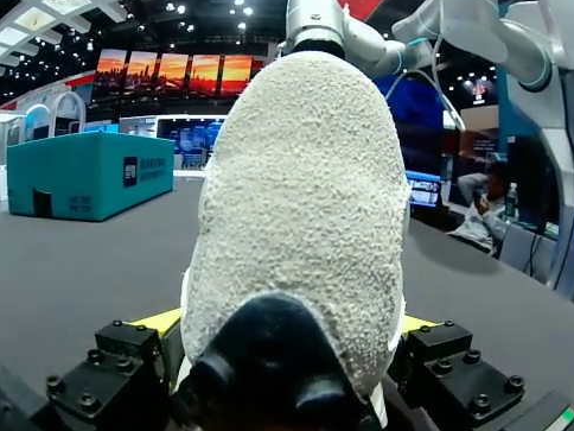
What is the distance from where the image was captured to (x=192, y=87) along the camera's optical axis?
479.2 cm

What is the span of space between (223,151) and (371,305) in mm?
47

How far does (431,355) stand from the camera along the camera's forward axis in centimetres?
5.7

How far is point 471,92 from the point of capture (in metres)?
3.723

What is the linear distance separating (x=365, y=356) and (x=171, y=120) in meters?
5.941

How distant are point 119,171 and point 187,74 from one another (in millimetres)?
5654

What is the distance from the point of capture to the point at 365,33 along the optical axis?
14.58 inches

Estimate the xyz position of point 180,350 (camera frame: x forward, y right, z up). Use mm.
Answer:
(83, -43, -53)

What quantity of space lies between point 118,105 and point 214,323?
20.904 ft

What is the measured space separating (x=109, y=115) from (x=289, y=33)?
20.162ft

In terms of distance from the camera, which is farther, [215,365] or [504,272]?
[504,272]

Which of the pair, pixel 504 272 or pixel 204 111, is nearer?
pixel 504 272

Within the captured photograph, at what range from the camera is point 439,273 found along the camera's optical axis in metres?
0.235

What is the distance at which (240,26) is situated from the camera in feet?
14.017

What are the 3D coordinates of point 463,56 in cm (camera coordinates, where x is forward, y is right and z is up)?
(334.4, 350.0, 325.4)

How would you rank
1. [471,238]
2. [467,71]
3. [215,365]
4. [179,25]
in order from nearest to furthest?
[215,365] < [471,238] < [467,71] < [179,25]

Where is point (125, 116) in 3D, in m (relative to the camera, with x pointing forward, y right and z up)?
(4.528, -3.688, 2.256)

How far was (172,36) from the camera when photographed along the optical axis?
13.839 ft

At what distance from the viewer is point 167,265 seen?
0.703 feet

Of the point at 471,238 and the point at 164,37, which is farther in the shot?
the point at 164,37

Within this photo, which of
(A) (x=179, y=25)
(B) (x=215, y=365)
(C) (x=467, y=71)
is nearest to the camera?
(B) (x=215, y=365)

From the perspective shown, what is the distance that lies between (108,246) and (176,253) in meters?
0.090

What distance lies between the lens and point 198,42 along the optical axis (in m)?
4.444
